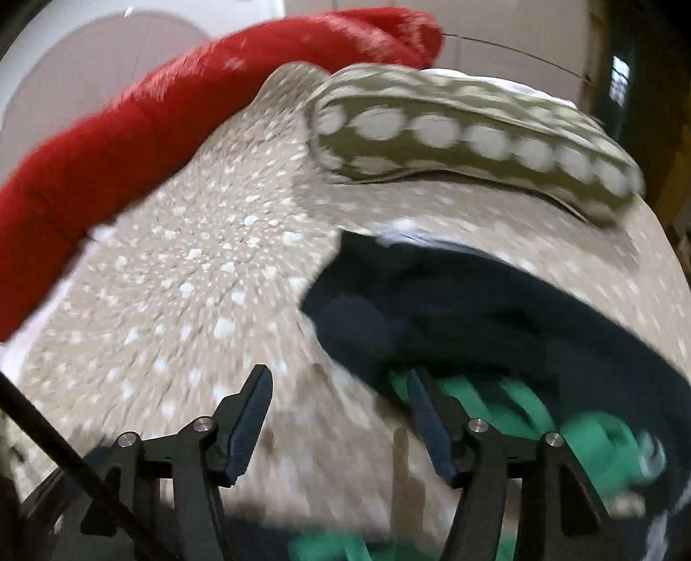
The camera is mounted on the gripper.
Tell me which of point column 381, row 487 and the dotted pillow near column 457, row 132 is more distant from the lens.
dotted pillow near column 457, row 132
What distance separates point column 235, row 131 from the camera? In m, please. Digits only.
0.352
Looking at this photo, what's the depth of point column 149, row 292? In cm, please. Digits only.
19.1
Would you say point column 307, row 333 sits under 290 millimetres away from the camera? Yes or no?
Yes.
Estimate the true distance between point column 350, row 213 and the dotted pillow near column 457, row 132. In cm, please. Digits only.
12.2
